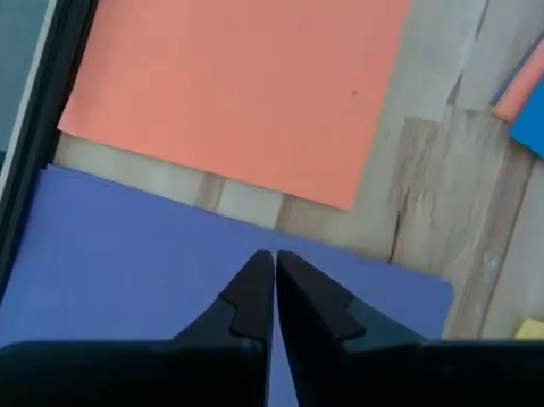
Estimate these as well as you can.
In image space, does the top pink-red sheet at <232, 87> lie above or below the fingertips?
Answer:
above
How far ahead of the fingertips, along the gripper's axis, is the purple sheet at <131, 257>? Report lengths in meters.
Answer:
0.150 meters
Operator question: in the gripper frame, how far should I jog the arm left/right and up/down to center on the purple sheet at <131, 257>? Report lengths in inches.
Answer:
3.7 inches to the left, 3.0 inches down
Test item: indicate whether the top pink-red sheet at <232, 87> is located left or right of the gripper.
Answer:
left
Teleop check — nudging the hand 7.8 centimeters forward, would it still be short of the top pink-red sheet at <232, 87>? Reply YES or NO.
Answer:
YES
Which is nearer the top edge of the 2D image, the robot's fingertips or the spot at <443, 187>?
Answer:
the spot at <443, 187>
